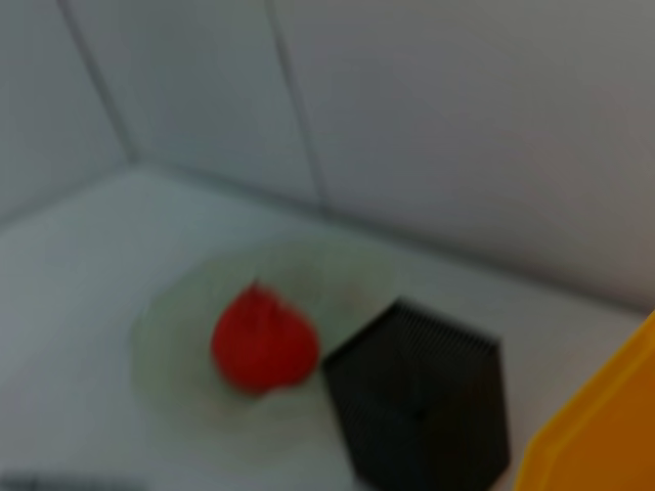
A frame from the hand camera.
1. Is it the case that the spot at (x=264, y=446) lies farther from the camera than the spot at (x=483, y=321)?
no
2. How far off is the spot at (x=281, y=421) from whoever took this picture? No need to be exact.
46 centimetres
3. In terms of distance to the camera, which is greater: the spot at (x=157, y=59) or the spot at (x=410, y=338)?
the spot at (x=157, y=59)
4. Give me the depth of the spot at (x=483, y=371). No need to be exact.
33 centimetres
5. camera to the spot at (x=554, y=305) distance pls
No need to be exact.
51 centimetres
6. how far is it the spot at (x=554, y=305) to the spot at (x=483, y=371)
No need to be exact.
21 centimetres
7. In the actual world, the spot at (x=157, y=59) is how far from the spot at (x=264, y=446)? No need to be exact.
52 centimetres
